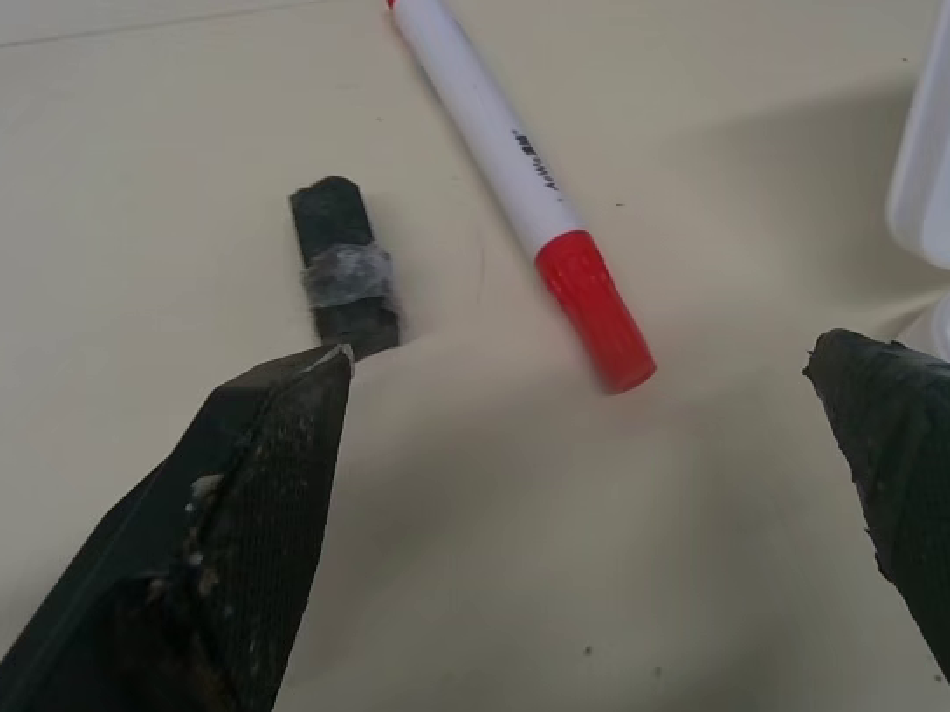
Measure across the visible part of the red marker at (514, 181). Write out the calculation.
Actual size ≈ 1.4 cm
Opposite edges: (495, 193), (544, 164)
Size in the image = √((544 - 495)² + (193 - 164)²) = 57 px
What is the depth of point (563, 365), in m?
0.144
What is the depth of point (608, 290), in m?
0.147
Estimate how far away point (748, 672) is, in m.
0.103
